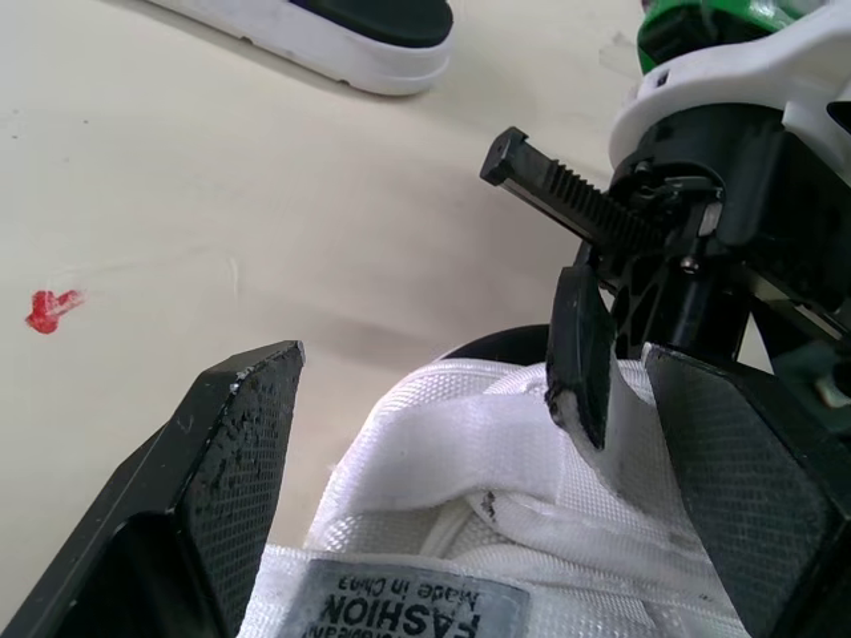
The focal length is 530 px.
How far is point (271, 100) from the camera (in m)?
0.215
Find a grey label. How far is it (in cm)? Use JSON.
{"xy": [343, 598], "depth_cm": 8.8}
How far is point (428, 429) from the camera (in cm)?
11.3
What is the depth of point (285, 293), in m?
0.168
